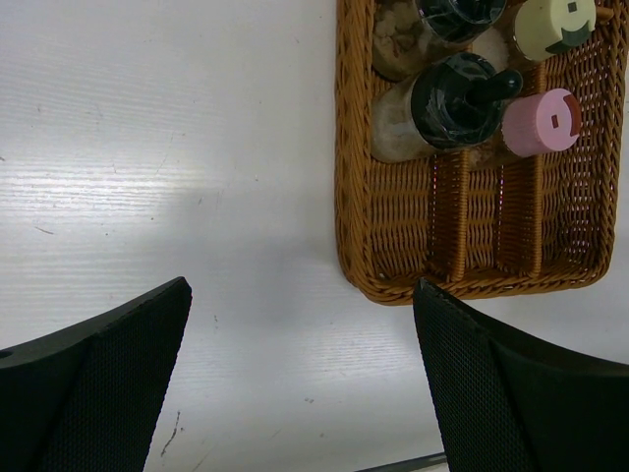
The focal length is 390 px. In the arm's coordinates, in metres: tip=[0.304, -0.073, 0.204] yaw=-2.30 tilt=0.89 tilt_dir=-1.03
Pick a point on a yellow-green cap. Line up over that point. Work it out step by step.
Yellow-green cap: pixel (551, 27)
Going straight down, the gripper lands at: (232, 249)
Error right in the image ≈ 0.216 m
Error up in the image ≈ 0.168 m
Image right, in the arm's axes = (cos(yaw), sin(yaw)) = (cos(-2.30), sin(-2.30)) = (-0.666, -0.746)
Image up, in the arm's axes = (-sin(yaw), cos(yaw)) = (0.746, -0.666)
Move = error right × image right + error up × image up = 0.216 × (-0.666, -0.746) + 0.168 × (0.746, -0.666) = (-0.019, -0.273) m
Goal = tip + move = (0.304, -0.073) + (-0.019, -0.273) = (0.285, -0.346) m
Length of the move = √((-0.019)² + (-0.273)²) = 0.274 m
Already lined up (within 0.02 m)? 0.274 ≥ 0.02, so no
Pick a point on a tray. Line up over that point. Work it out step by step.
Tray: pixel (525, 226)
Going straight down, the gripper lands at: (232, 249)
Error right in the image ≈ 0.273 m
Error up in the image ≈ 0.020 m
Image right, in the arm's axes = (cos(yaw), sin(yaw)) = (cos(-2.30), sin(-2.30)) = (-0.666, -0.746)
Image up, in the arm's axes = (-sin(yaw), cos(yaw)) = (0.746, -0.666)
Move = error right × image right + error up × image up = 0.273 × (-0.666, -0.746) + 0.020 × (0.746, -0.666) = (-0.167, -0.217) m
Goal = tip + move = (0.304, -0.073) + (-0.167, -0.217) = (0.137, -0.290) m
Length of the move = √((-0.167)² + (-0.217)²) = 0.274 m
Already lined up (within 0.02 m)? 0.274 ≥ 0.02, so no
